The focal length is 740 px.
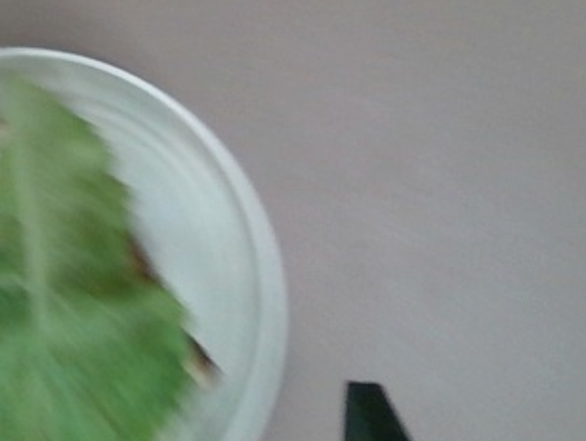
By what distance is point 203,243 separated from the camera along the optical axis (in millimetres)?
299

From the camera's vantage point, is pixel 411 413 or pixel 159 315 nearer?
pixel 159 315

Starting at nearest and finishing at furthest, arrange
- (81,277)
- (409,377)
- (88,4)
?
1. (81,277)
2. (88,4)
3. (409,377)

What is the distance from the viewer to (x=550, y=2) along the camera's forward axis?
0.315 m

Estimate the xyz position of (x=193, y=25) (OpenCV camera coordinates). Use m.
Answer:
(-0.041, -0.081, 0.301)

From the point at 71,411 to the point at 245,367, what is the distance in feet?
0.223

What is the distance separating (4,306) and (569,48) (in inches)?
9.80

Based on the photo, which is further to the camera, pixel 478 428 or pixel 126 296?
pixel 478 428

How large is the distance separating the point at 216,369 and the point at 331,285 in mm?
58

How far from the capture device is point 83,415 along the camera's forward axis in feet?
0.898

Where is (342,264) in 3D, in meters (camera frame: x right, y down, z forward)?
(0.019, 0.017, 0.315)

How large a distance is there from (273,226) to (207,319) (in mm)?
47

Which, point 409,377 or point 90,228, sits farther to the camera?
point 409,377

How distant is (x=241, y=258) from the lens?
11.58 inches

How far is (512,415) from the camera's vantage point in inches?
12.85

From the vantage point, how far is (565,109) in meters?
0.319

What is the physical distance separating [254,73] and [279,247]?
0.239ft

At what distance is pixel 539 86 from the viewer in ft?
1.042

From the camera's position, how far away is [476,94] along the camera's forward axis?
31.5 cm

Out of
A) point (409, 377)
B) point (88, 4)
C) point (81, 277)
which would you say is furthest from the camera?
point (409, 377)

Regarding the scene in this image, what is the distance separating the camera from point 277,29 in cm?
30.4

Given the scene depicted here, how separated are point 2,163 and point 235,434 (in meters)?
0.136

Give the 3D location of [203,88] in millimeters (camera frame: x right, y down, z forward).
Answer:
(-37, -55, 303)
